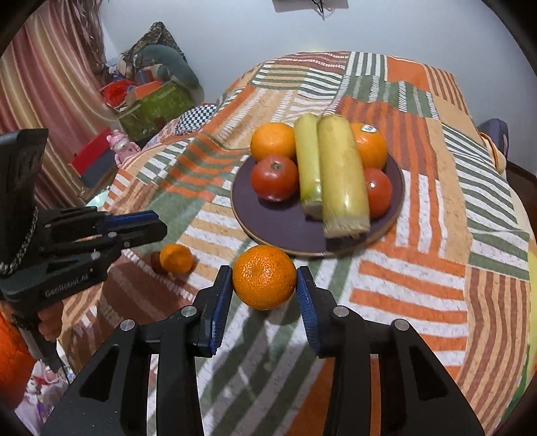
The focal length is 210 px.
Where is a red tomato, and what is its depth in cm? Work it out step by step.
Position in the image: (275, 176)
Edges: (250, 178), (298, 178)
Apparent size = 298 − 250 = 48 px
True size ≈ 4.7 cm
Distance from the camera = focal length × true size / apparent size = 210 × 4.7 / 48 = 20.6 cm
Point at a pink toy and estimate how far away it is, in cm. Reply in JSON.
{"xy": [124, 147], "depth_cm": 73.6}
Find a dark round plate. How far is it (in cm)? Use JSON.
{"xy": [278, 224], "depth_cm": 20.3}
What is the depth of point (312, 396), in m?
0.101
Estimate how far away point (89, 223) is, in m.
0.135
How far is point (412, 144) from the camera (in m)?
0.222
